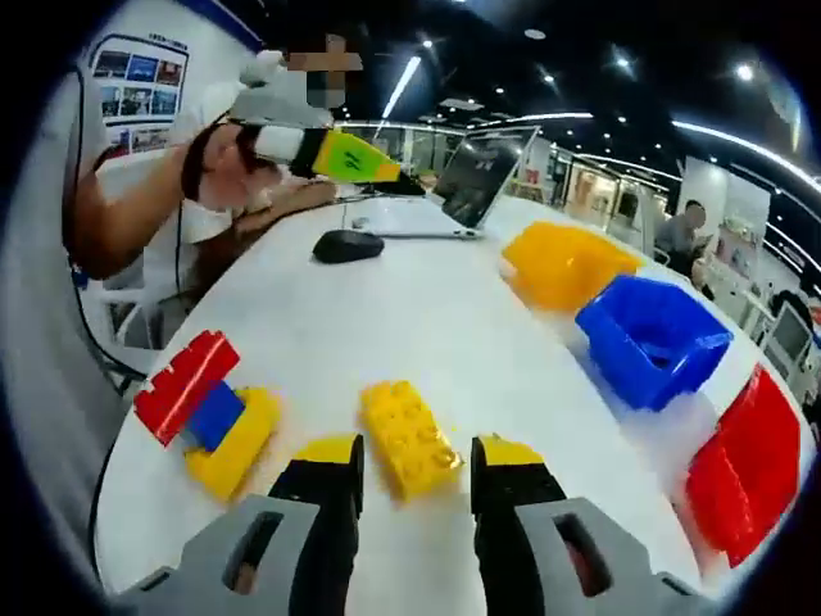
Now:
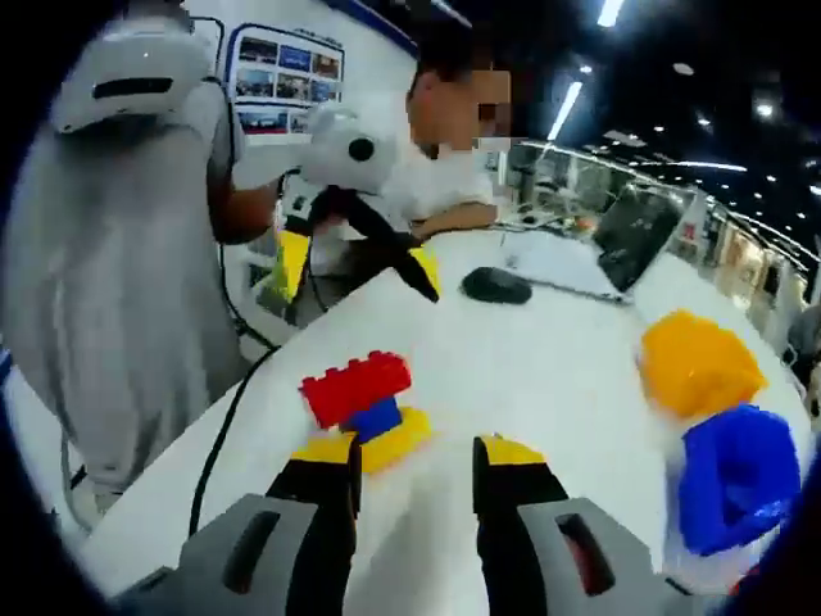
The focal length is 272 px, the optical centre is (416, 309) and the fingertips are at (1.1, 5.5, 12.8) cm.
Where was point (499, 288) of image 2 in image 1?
[349, 245]
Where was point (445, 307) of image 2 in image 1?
[301, 278]
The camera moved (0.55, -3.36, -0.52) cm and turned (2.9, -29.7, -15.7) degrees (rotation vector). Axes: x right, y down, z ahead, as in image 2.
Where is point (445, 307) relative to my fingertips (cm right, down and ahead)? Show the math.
In image 1: (301, 278)
Lens distortion: too large to triangulate
Estimated depth ~ 33.8 cm
Right of the camera = (x - centre x) * depth / focal length = (445 - 416) * 33.8 / 272 = 3.6 cm
Down from the camera = (y - centre y) * depth / focal length = (307 - 309) * 33.8 / 272 = -0.2 cm
From the fingertips = (right, down, depth) - fingertips = (3.6, -0.2, 33.8) - (1.1, 5.5, 12.8) = (2.5, -5.7, 21.0) cm
Between the fingers? no
